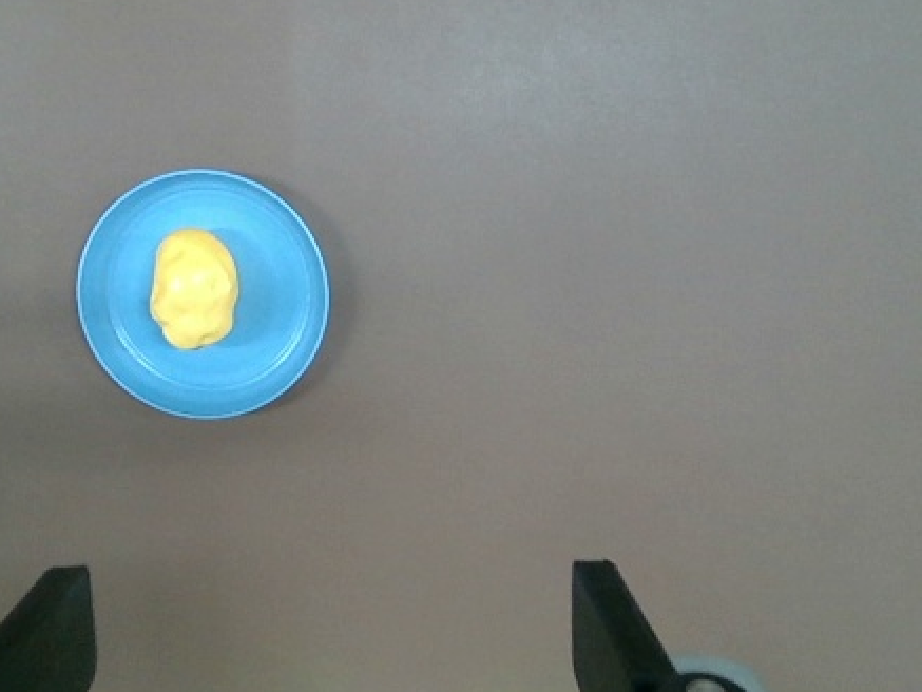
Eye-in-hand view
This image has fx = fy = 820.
Q: Planning a pinch grasp: is the plate at (x=235, y=376) narrower than the 10 centimetres finger gap? Yes or no?
A: No.
Q: Estimate the distance from the camera to the plate at (x=235, y=376). Give it in cm.
A: 66.5 centimetres.
